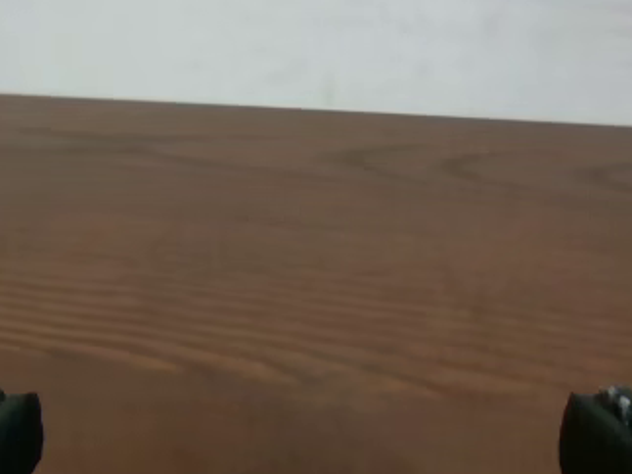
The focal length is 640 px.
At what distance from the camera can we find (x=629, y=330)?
0.365 meters

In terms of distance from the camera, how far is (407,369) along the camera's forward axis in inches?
13.37

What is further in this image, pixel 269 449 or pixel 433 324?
pixel 433 324

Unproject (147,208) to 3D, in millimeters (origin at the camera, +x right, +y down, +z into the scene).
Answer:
(-125, -21, 470)

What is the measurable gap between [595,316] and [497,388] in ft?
0.294

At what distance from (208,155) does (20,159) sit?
16.1 centimetres

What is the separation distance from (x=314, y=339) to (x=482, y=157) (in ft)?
0.857

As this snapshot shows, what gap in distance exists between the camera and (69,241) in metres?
0.433

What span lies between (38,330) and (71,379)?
0.047m

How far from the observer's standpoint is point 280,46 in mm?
591

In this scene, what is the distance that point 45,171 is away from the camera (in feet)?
1.690

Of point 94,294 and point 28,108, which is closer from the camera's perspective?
point 94,294

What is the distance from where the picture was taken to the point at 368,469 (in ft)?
0.952

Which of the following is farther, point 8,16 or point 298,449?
point 8,16

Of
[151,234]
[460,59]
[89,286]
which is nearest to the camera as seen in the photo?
[89,286]

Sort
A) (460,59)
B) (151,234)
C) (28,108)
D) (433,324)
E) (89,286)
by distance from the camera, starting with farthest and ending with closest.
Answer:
(28,108) > (460,59) > (151,234) > (89,286) > (433,324)

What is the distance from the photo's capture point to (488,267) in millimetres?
413

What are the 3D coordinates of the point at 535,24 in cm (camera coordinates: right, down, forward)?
(19.4, -18.8, 55.3)

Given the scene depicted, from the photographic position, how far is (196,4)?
57.9 cm

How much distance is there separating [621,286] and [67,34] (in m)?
0.535

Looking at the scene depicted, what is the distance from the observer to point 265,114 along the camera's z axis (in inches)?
24.02

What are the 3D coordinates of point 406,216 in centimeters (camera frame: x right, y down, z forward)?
(6.5, -1.5, 46.4)

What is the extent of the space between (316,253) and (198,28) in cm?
29.0
